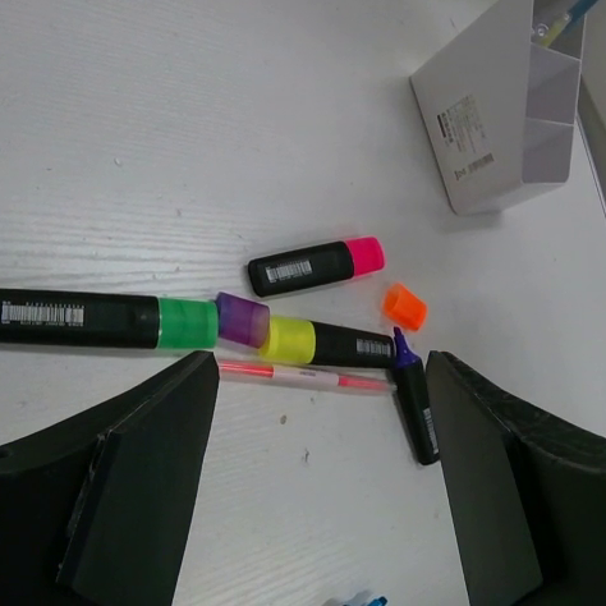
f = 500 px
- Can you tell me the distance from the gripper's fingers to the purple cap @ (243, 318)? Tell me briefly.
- Measured from the fingertips, the purple cap @ (243, 318) is 14.1 centimetres away.
